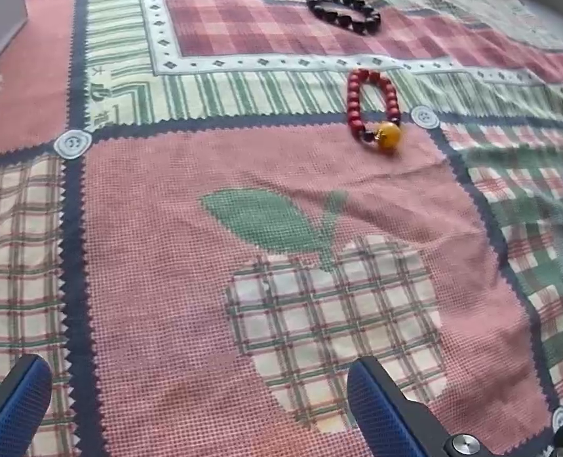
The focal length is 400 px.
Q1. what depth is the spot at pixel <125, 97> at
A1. Its depth is about 24.0 cm.

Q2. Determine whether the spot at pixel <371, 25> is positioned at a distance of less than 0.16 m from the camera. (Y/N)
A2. N

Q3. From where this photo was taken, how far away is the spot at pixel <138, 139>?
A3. Somewhere near 22.6 cm.

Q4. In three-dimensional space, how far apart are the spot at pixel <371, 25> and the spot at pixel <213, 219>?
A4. Close to 27.0 cm.

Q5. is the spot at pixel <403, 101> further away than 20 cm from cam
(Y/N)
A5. Y

